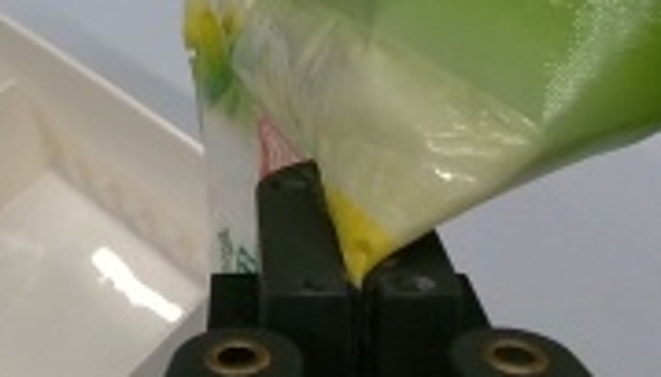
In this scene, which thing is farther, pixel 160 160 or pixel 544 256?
pixel 544 256

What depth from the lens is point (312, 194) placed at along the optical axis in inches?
4.07

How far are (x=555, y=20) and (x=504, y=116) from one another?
0.037 feet

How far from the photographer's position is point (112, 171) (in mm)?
387

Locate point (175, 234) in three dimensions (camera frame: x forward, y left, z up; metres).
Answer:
(0.377, 0.074, -0.022)

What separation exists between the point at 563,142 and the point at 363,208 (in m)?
0.023

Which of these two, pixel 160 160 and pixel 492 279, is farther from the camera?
pixel 492 279

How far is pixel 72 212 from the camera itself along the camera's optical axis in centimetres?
40.5

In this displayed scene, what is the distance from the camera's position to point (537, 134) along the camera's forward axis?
0.087 meters

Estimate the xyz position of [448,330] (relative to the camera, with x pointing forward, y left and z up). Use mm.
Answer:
(82, -12, -14)

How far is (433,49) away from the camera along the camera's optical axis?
3.67 inches

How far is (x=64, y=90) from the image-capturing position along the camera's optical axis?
14.26 inches

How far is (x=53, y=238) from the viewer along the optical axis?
1.298 ft

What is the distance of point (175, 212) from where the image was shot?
370 millimetres

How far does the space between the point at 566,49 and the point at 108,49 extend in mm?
426

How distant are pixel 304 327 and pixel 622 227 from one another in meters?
0.335

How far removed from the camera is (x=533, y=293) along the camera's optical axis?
36.7 cm

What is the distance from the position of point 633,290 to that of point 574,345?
40 millimetres

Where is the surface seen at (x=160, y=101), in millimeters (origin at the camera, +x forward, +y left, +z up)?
(448, 96, 49)

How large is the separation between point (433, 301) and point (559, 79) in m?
0.027
